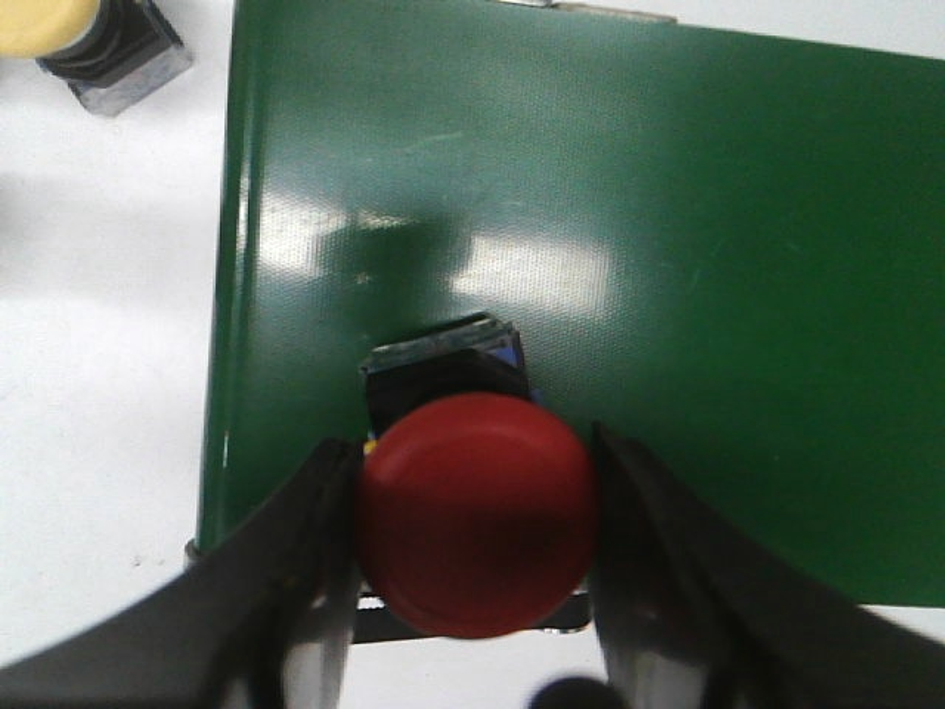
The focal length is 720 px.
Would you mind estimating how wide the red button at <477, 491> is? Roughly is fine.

4 centimeters.

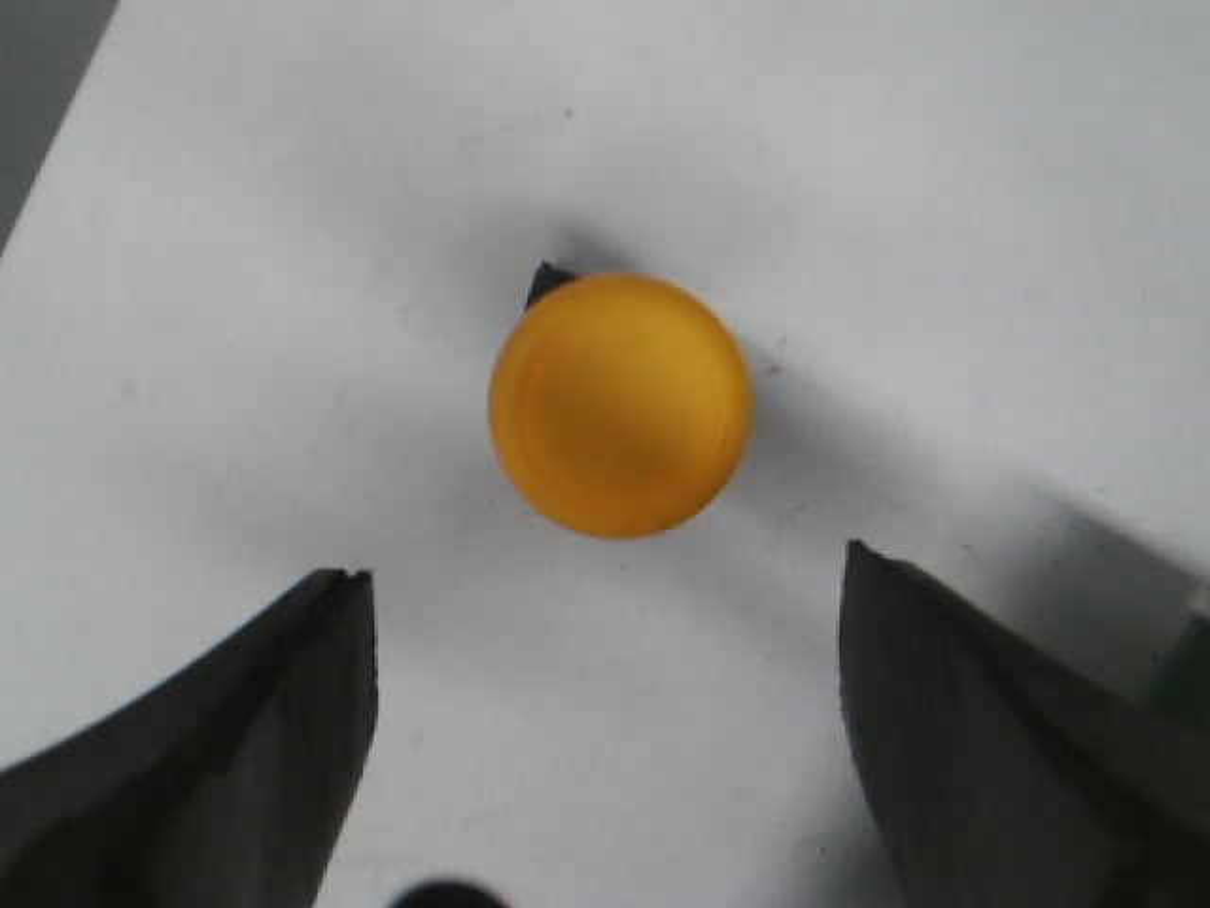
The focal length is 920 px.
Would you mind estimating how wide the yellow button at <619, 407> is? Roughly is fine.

4 centimeters.

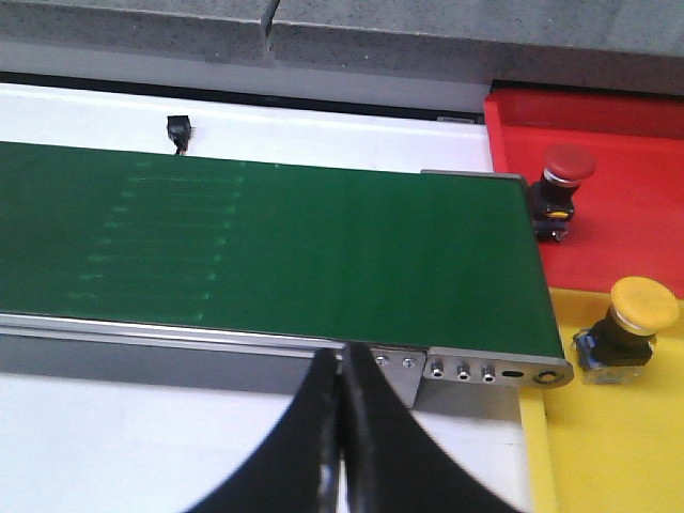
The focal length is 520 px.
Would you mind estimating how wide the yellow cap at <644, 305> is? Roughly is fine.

4 centimeters.

